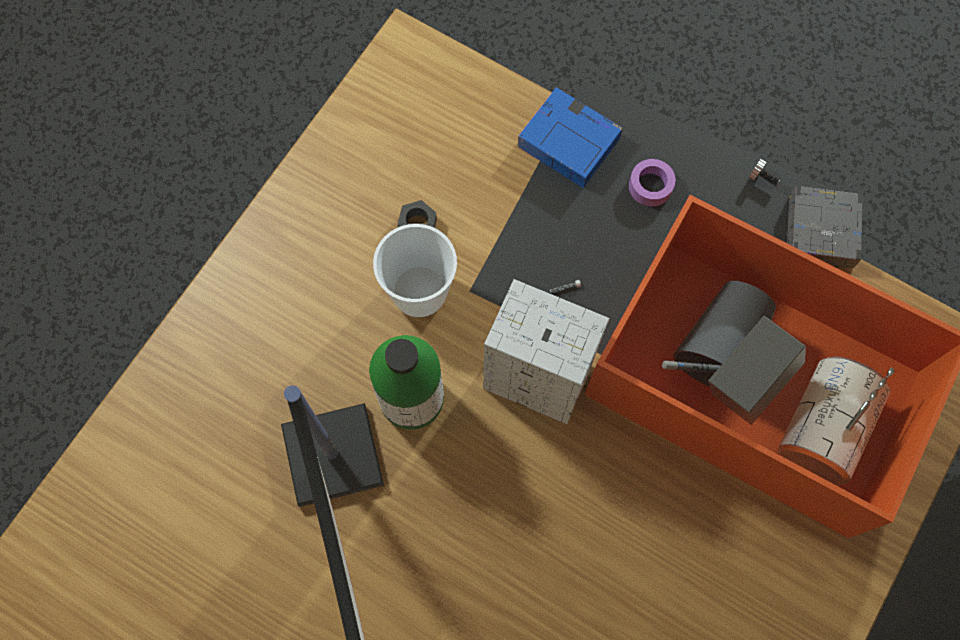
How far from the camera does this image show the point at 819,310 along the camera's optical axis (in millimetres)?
1122

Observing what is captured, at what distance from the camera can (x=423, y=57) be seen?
1.25 m

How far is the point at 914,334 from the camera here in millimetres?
1061

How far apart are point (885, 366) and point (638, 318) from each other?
26.4 cm

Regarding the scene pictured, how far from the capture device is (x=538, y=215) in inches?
46.66

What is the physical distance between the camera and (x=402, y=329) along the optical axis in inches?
45.01

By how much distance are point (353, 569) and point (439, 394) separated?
19.5cm

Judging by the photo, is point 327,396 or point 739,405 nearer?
point 739,405

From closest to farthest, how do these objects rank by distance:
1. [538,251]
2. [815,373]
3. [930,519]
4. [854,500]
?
[854,500], [815,373], [538,251], [930,519]

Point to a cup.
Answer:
(724, 326)

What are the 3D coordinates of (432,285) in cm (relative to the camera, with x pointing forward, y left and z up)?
(115.5, 5.1, 3.7)

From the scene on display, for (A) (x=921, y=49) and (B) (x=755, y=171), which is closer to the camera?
(B) (x=755, y=171)

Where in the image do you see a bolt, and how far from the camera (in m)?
[763, 174], 1.186 m

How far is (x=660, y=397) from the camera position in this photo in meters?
1.00

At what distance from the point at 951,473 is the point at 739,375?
1.05 m

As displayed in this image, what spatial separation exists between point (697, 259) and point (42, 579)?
752 mm

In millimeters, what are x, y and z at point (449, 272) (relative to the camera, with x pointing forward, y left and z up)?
(1107, 32, 49)

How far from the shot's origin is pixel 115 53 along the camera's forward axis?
2.08 meters

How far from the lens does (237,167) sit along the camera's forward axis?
6.584 ft
